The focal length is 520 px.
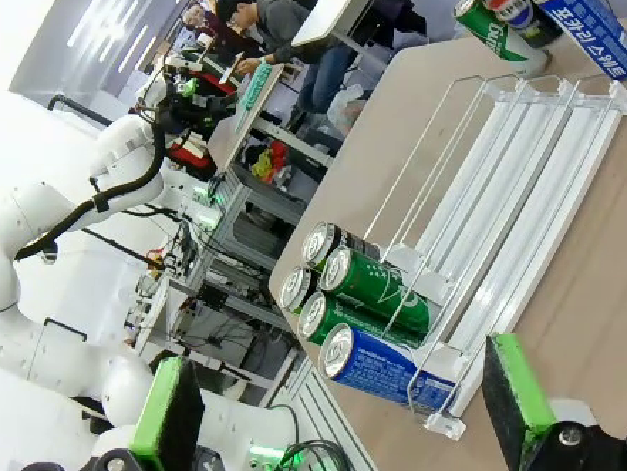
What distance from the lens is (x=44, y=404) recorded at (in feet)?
10.079

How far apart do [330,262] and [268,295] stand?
8.259ft

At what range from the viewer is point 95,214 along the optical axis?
3.178 ft

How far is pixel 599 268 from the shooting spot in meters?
0.400

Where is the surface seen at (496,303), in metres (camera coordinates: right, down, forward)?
(0.180, 0.069, 0.487)

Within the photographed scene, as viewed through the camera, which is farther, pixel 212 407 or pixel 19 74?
pixel 19 74

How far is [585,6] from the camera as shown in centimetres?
40.7

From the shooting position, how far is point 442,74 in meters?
0.825

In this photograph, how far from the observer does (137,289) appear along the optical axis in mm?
2768

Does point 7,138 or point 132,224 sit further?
point 7,138

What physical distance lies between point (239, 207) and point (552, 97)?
2.223 metres

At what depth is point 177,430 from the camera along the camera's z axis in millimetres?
117

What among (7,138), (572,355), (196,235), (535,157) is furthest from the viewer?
(7,138)

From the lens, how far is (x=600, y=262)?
15.81 inches

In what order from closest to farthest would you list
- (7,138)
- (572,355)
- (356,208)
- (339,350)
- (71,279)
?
(572,355) < (339,350) < (356,208) < (71,279) < (7,138)

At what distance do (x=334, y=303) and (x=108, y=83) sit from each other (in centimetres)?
476.3

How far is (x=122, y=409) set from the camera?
2.762ft

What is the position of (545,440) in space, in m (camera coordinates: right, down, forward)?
(0.047, 0.043, 0.095)

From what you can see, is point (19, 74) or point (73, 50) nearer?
point (19, 74)

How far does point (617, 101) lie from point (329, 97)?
8.562 feet

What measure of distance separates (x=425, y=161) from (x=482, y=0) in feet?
0.913

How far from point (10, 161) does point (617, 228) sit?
13.598ft

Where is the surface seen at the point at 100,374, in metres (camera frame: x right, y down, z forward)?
(-0.396, 0.255, 0.879)
